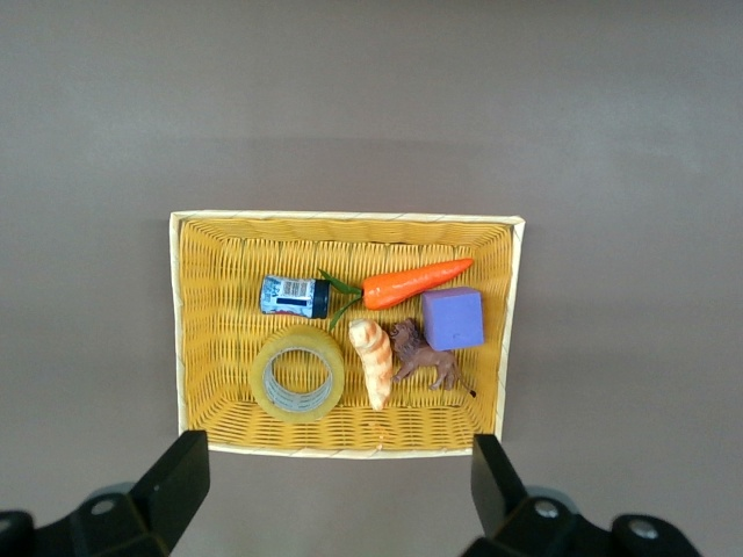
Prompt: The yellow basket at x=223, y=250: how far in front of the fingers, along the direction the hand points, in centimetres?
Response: About 39 centimetres

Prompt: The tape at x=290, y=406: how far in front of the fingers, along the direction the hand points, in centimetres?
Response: About 36 centimetres

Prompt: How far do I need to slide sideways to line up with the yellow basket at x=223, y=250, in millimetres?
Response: Left: 167 millimetres

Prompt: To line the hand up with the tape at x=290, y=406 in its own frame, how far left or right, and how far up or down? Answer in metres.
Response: Left: 0.09 metres, down: 0.14 metres

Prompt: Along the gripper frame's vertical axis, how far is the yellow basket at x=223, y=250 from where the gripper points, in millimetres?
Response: Up: 52 millimetres

